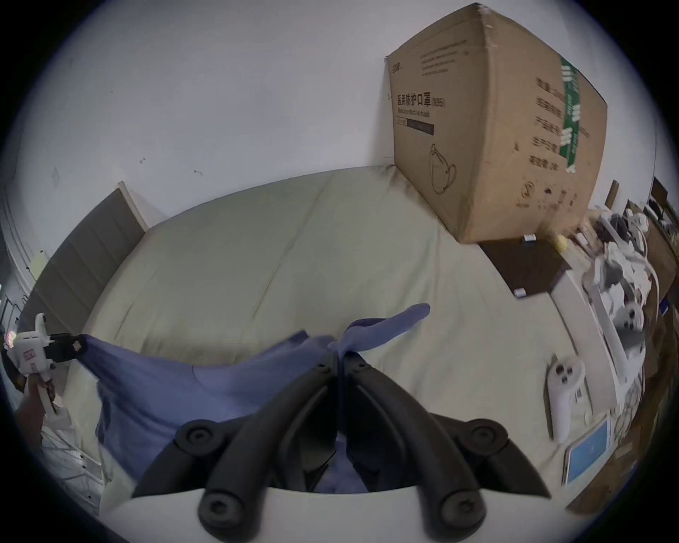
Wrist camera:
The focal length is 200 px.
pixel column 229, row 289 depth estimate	37.5 cm
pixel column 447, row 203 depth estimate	41.7 cm
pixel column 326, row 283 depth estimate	35.4 cm
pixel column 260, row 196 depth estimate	71.2 cm
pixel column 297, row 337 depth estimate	28.4 cm
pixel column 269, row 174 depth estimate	81.6 cm
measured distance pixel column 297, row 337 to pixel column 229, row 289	19.7 cm
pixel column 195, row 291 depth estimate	38.8 cm
